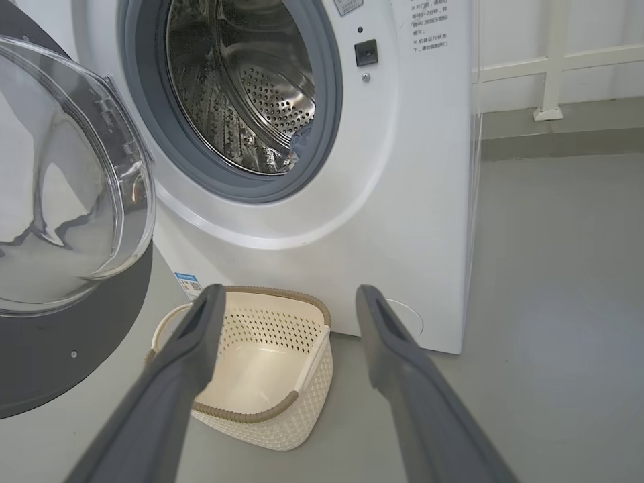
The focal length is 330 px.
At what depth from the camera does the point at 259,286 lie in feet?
1.925

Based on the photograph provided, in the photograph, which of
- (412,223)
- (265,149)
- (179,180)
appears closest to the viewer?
(412,223)

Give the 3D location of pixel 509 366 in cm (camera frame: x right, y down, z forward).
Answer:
(26.6, 17.9, 50.6)

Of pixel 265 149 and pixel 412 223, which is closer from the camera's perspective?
pixel 412 223

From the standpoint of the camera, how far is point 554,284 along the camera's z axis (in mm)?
618

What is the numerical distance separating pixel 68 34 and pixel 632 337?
88.5 centimetres

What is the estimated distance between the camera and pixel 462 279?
1.400 feet

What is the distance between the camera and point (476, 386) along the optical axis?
1.600ft

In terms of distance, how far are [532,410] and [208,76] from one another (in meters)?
0.763

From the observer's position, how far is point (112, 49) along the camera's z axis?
40.6 cm

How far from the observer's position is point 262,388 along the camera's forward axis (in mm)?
552

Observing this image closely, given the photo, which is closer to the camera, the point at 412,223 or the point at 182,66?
the point at 412,223

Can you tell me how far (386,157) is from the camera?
0.367 meters

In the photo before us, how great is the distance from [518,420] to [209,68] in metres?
0.769

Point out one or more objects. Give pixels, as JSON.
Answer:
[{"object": "basket", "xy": [246, 412]}, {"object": "white rail", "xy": [553, 67]}]

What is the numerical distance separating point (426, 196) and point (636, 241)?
1.812ft

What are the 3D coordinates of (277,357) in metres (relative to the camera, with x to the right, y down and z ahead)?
(-0.083, 0.212, 0.600)

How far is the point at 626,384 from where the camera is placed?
0.454 metres
